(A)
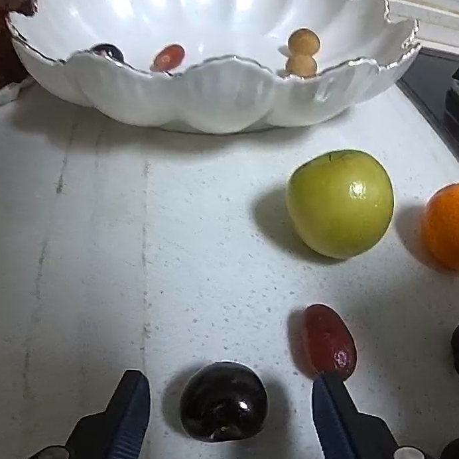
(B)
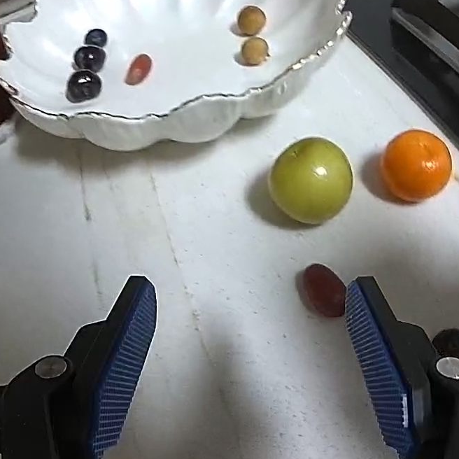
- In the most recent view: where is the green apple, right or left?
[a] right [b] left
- a
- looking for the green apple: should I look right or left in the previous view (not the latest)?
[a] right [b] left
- a
